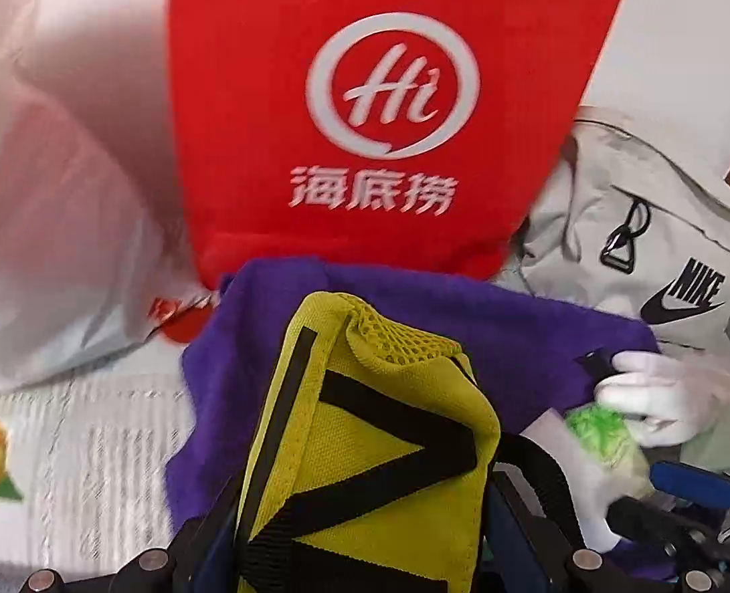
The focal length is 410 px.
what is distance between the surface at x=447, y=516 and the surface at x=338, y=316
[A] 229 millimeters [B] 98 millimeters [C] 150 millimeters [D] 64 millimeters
[D] 64 millimeters

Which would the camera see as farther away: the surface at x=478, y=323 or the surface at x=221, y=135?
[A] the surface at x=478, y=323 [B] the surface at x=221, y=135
[A] the surface at x=478, y=323

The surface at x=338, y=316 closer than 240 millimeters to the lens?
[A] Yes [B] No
[A] Yes

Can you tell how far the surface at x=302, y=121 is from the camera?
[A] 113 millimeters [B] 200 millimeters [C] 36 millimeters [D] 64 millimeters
[B] 200 millimeters

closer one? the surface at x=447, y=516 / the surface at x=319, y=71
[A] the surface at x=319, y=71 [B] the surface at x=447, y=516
[B] the surface at x=447, y=516

